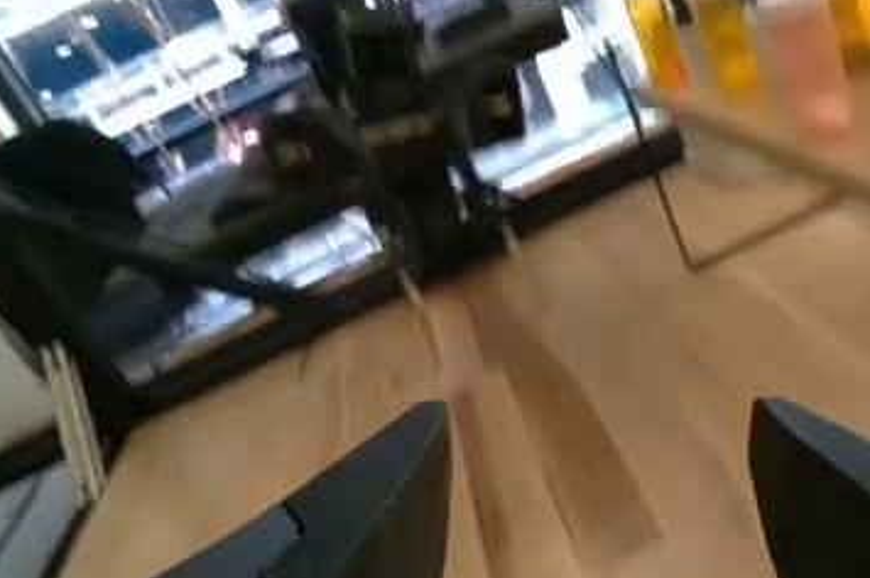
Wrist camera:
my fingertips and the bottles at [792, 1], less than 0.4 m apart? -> yep
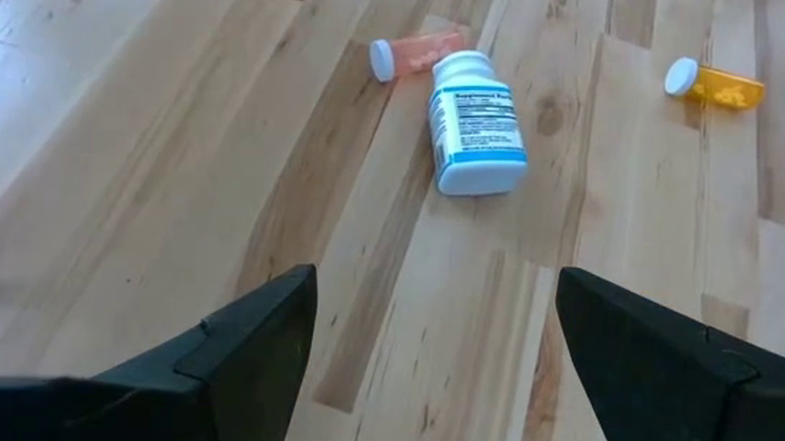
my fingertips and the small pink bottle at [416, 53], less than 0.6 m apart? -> yep
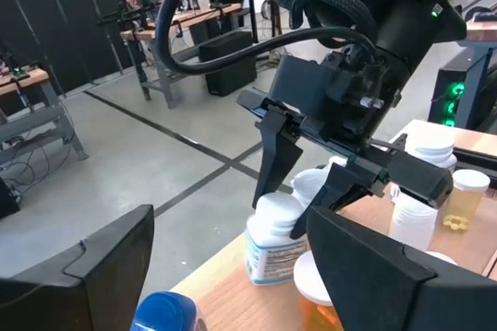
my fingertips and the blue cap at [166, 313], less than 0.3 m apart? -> yep
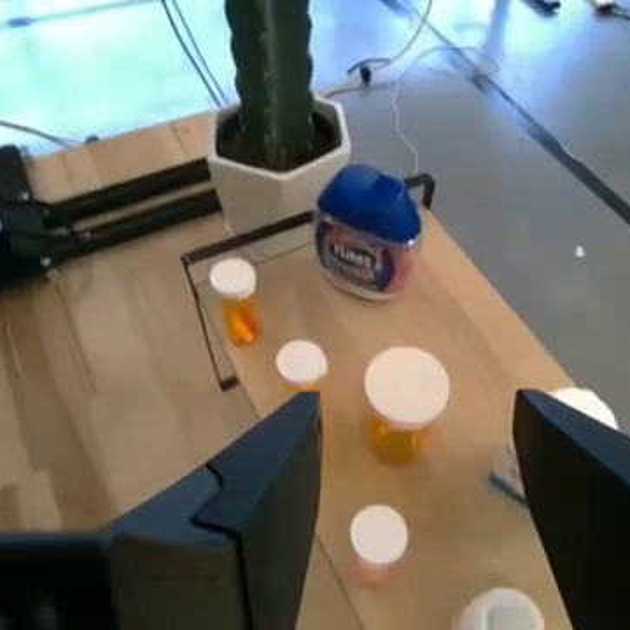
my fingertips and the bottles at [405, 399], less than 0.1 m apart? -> nope
